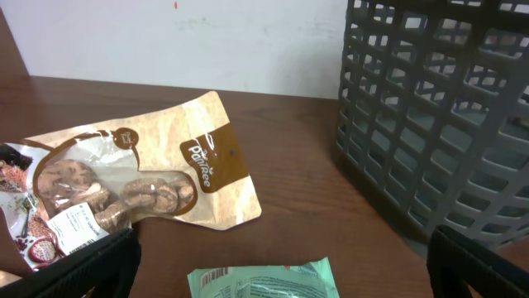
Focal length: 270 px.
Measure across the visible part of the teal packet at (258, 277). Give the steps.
Actual size ≈ 12.4 cm
Endpoints: (188, 277), (332, 277)
Size in the image = 332 − 188 = 144 px
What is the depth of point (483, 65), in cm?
17.5
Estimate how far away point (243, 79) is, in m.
0.59
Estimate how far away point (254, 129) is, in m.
0.47
